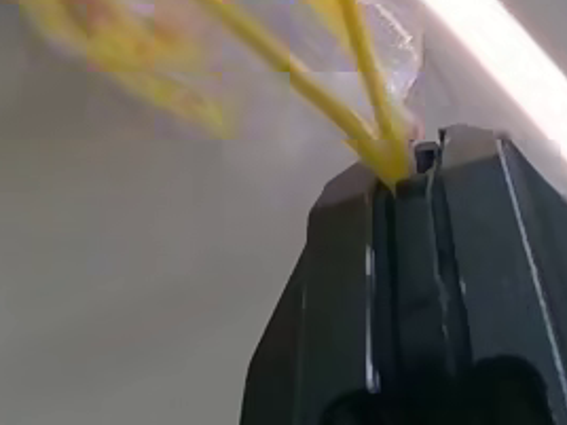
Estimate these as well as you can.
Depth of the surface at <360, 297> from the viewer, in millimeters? 70 millimeters
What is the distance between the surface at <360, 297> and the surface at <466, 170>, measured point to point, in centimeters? 1.6 centimeters
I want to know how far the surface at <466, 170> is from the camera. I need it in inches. 3.0 inches
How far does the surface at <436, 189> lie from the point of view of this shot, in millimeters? 76 millimeters
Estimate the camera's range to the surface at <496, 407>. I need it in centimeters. 6.3 centimeters
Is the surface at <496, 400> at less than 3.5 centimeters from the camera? nope
